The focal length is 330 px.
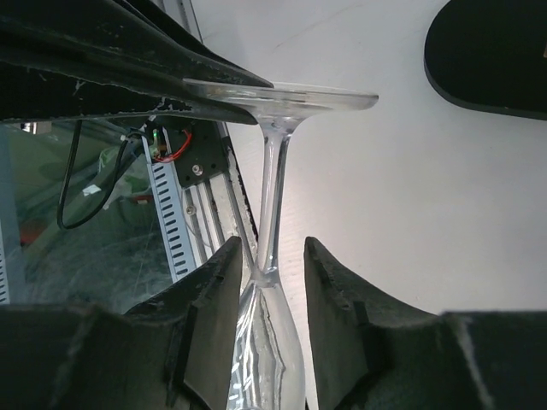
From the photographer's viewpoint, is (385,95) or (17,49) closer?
(17,49)

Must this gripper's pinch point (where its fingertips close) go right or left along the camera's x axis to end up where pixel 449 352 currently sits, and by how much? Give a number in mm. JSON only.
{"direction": "right", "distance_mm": 19}

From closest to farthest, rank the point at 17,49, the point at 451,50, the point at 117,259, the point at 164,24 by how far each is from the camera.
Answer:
the point at 17,49 → the point at 164,24 → the point at 451,50 → the point at 117,259

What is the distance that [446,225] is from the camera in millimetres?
314

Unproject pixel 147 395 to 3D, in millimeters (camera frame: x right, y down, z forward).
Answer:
(-16, 24, 42)

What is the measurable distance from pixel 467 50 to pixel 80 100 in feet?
1.10

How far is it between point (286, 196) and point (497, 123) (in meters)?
0.22

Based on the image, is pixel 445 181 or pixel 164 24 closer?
pixel 164 24

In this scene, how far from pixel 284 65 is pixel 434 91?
0.17m

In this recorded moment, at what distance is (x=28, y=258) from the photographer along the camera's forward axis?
0.55 metres

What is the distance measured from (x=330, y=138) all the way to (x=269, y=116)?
0.26 meters

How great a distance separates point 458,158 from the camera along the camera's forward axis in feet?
1.03

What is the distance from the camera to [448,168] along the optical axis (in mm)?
318

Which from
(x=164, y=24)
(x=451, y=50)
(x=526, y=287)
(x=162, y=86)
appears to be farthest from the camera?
(x=451, y=50)

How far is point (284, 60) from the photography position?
0.39 metres

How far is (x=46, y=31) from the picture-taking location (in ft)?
0.26

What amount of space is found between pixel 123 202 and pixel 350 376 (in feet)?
1.55

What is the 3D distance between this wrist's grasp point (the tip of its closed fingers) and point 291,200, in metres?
0.23

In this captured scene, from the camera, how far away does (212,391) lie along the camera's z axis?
0.240 ft

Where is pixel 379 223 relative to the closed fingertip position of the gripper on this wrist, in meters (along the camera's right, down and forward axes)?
(0.107, 0.002, 0.188)

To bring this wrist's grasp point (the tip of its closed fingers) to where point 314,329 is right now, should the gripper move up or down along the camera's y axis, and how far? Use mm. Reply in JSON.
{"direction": "down", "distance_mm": 22}

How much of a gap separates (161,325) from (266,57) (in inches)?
16.14

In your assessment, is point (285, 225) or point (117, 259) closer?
point (285, 225)

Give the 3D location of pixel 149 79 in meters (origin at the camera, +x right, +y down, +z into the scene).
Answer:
(-0.038, -0.038, 0.100)

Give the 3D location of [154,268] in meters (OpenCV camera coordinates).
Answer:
(-0.161, 0.084, 0.439)

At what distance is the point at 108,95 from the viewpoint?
0.316 feet

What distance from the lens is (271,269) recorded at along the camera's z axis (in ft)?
0.47
